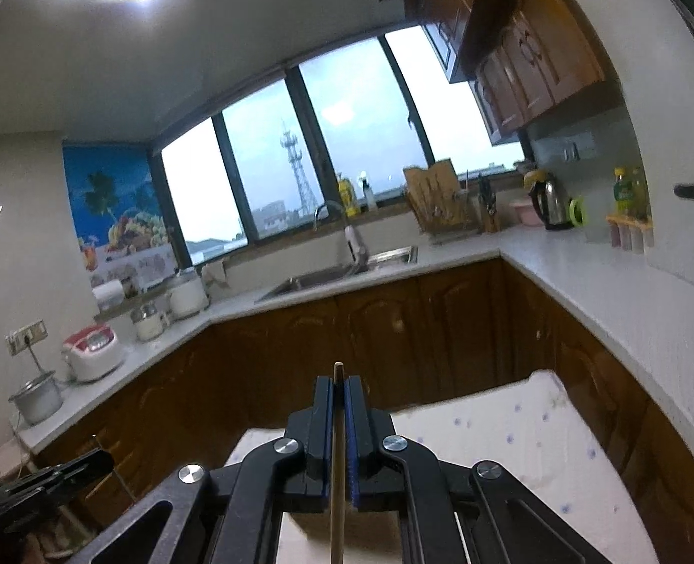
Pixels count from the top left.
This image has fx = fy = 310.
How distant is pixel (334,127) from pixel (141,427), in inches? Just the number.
77.3
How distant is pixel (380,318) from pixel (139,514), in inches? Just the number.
50.3
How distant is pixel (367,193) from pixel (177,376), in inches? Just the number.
54.8
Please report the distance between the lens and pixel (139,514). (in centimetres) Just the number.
4.1
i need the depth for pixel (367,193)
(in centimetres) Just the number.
173.2
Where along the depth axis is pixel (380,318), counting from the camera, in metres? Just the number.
1.300
